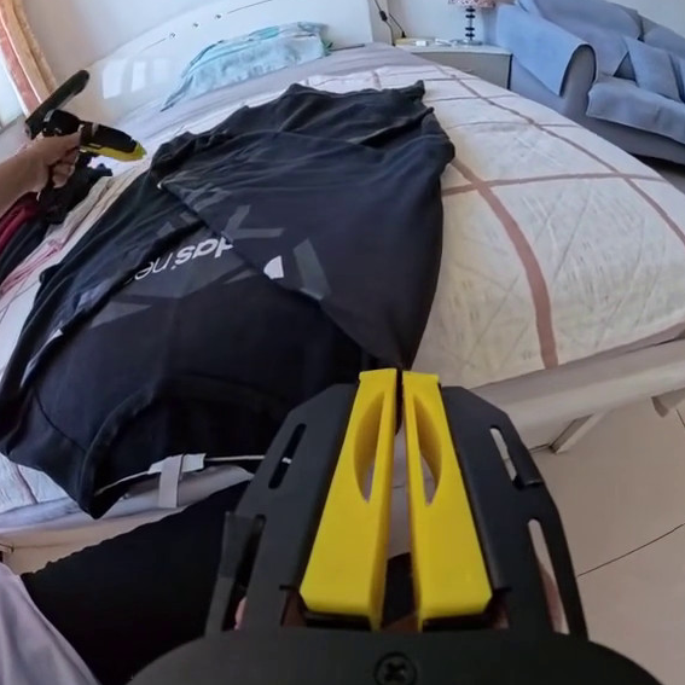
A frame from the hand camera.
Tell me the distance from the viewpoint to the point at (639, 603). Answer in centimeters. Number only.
41.0
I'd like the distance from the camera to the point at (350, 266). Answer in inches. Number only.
10.2
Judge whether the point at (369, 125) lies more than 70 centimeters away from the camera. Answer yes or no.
no
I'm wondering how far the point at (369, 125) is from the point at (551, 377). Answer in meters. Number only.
0.428
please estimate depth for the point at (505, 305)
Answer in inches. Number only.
9.3
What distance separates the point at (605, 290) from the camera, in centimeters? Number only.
22.5
